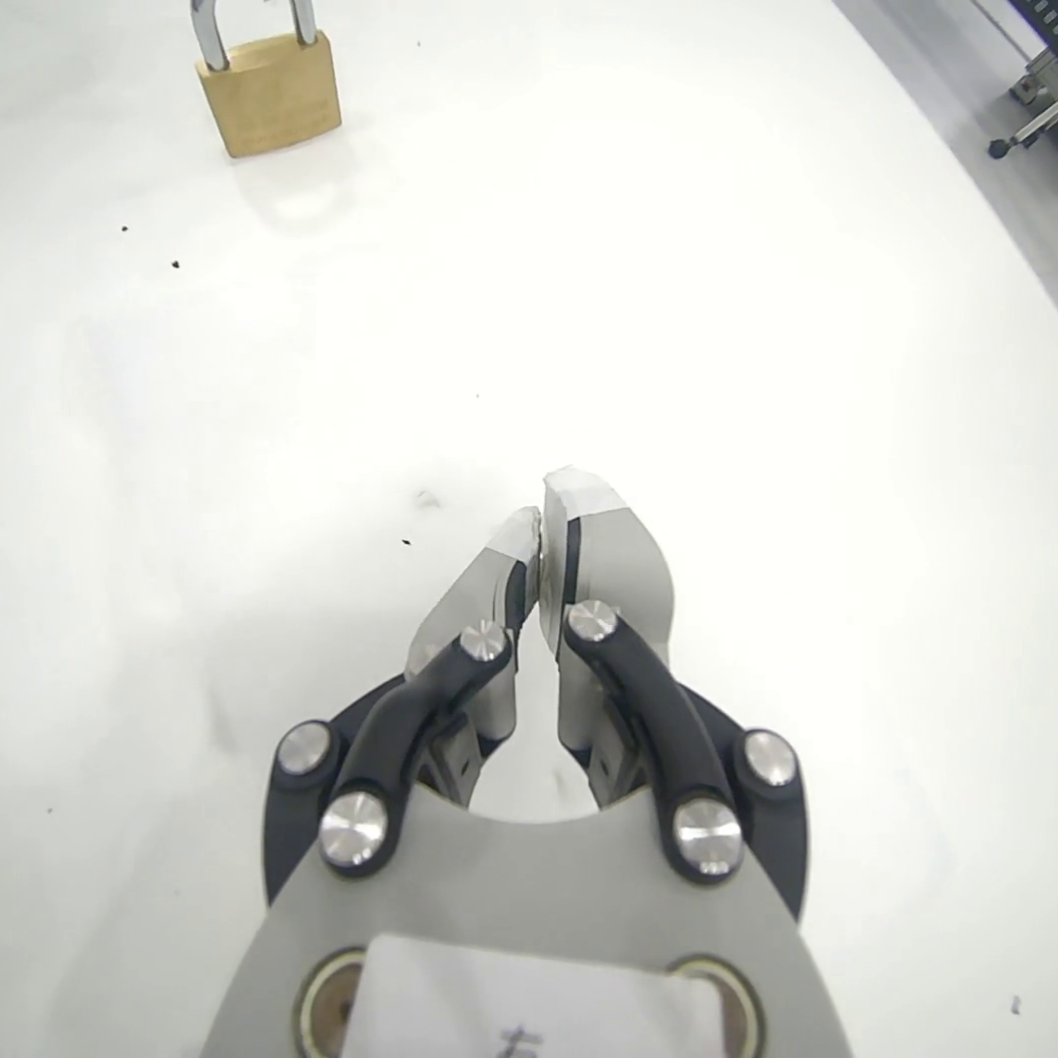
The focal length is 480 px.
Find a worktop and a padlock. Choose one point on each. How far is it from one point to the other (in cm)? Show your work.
Worktop: at (769, 301), depth ≈ 19.6 cm
Padlock: at (271, 90), depth ≈ 15.3 cm
Offset across the image ≈ 19.6 cm
Depth offset = 19.6 - 15.3 = 4.3 cm
Straight-line distance = √(offset across the image² + depth offset²) = √(19.6² + 4.3²) = 20.1 cm
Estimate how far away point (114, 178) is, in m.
0.155
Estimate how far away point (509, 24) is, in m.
0.204
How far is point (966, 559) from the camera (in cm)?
18.9
